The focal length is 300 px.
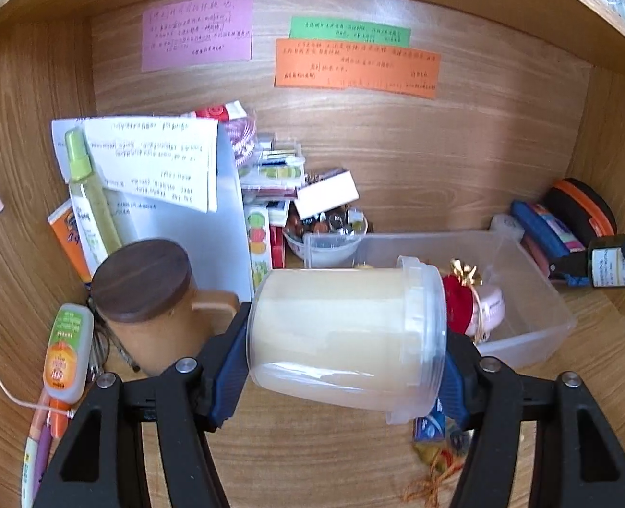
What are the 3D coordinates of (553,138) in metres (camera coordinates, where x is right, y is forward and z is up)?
(0.410, 0.349, 0.193)

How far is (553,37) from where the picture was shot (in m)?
0.210

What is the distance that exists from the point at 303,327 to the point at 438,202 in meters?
0.395

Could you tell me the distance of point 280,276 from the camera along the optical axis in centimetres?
11.6

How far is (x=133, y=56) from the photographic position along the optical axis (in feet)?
0.850

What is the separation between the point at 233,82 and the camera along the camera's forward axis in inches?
11.94

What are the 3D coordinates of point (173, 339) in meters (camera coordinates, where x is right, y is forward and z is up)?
(-0.107, 0.201, -0.066)

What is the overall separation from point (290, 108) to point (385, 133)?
128 millimetres

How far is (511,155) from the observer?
0.374 meters

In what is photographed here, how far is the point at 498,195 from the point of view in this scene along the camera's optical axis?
42.0 centimetres

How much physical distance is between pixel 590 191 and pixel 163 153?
562mm

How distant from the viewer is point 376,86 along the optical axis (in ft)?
1.034

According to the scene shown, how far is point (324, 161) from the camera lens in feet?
1.234

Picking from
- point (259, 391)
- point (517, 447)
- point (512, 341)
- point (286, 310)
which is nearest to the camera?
point (517, 447)

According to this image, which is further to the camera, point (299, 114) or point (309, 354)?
point (299, 114)

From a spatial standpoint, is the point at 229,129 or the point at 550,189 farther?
the point at 550,189

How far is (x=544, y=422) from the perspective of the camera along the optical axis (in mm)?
55

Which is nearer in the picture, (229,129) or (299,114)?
(229,129)

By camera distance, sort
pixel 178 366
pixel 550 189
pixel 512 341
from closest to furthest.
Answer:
1. pixel 178 366
2. pixel 512 341
3. pixel 550 189

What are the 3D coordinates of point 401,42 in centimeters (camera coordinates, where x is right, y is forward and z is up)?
(10.2, 27.7, 25.4)

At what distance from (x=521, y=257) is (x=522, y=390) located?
0.966 ft

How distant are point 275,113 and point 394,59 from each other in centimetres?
16.4

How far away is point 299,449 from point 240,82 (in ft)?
1.265
